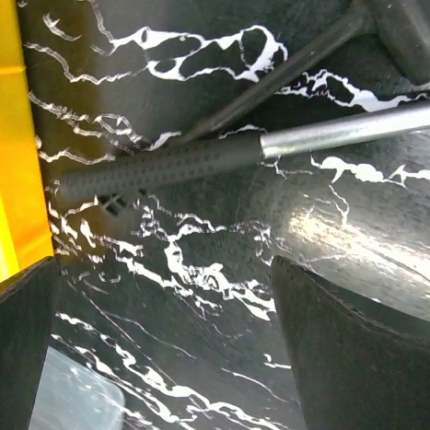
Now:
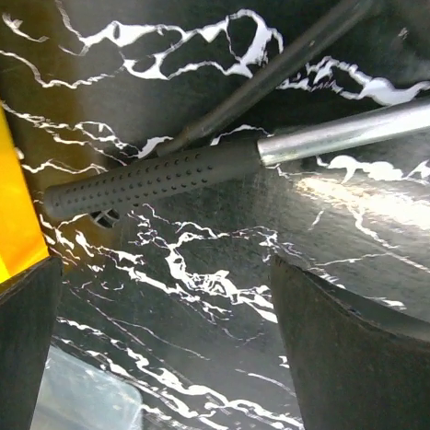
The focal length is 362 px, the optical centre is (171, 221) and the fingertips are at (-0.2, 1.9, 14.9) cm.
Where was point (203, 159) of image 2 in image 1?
[212, 148]
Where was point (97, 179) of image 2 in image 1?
[111, 163]
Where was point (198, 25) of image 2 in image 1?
[216, 35]
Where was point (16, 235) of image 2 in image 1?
[23, 222]
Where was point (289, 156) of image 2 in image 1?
[287, 149]
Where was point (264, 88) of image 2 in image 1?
[269, 90]
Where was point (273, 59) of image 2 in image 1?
[279, 66]
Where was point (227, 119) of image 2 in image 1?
[235, 115]
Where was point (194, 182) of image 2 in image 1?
[202, 169]
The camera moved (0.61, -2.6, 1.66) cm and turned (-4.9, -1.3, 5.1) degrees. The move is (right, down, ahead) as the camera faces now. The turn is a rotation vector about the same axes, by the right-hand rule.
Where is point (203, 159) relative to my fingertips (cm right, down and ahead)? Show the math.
Same point in image 1: (212, 148)
Lens distortion: small
Without the rotation = (212, 148) rotated by (4.9, 1.3, -5.1) degrees = (213, 111)
Shift in y = 111 - 159 = -48 px
Pixels from centre = 111 - 221 = -110 px
Depth = (focal length * move down - pixels from centre * move ahead) / shift = (362 * (-2.6) - (-110) * 1.66) / (-48) = (-941.2 - (-182.6)) / (-48) = -758.6 / (-48) = 15.8 cm
Right of the camera = (x - centre x) * depth / focal length = (203 - 171) * 15.8 / 362 = 1.4 cm
Down from the camera = (y - centre y) * depth / focal length = (159 - 221) * 15.8 / 362 = -2.7 cm
Offset = (right, down, depth) - fingertips = (1.4, -2.7, 15.8) - (-0.2, 1.9, 14.9) = (1.6, -4.6, 0.9) cm
Between the fingers? no
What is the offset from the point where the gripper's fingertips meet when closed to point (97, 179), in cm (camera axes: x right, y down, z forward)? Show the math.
Same point in image 1: (111, 163)
Lens distortion: small
Without the rotation = (111, 163) rotated by (4.9, 1.3, -5.1) degrees = (112, 136)
Shift in y = 136 - 179 = -43 px
Pixels from centre = 136 - 221 = -85 px
Depth = (focal length * move down - pixels from centre * move ahead) / shift = (362 * (-2.6) - (-85) * 1.66) / (-43) = (-941.2 - (-141.1)) / (-43) = -800.1 / (-43) = 18.6 cm
Right of the camera = (x - centre x) * depth / focal length = (97 - 171) * 18.6 / 362 = -3.8 cm
Down from the camera = (y - centre y) * depth / focal length = (179 - 221) * 18.6 / 362 = -2.2 cm
Offset = (right, down, depth) - fingertips = (-3.8, -2.2, 18.6) - (-0.2, 1.9, 14.9) = (-3.6, -4.1, 3.7) cm
Between the fingers? no
